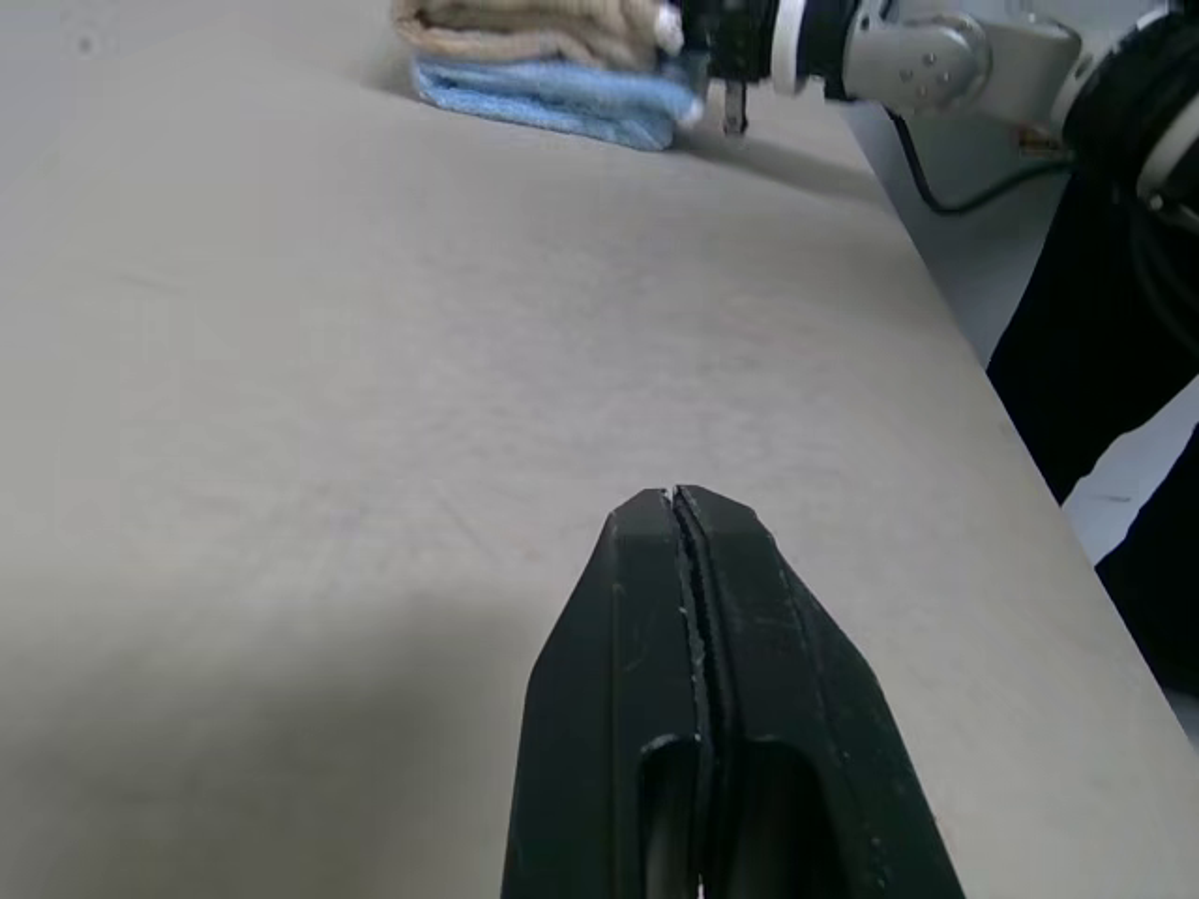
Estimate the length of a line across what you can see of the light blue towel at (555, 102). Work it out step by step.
True span: about 15.2 cm
Edges: (429, 101), (701, 105)
Apparent span = sqrt((701 - 429)^2 + (105 - 101)^2) = 272 px
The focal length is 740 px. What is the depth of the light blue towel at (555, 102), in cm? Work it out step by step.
Depth = focal length * true span / apparent span = 740 * 15.2 / 272 = 41.4 cm
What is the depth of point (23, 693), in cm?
13.4
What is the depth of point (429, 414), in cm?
21.1
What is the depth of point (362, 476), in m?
0.188
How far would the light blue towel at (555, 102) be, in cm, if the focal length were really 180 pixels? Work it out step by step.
Depth = focal length * true span / apparent span = 180 * 15.2 / 272 = 10.1 cm
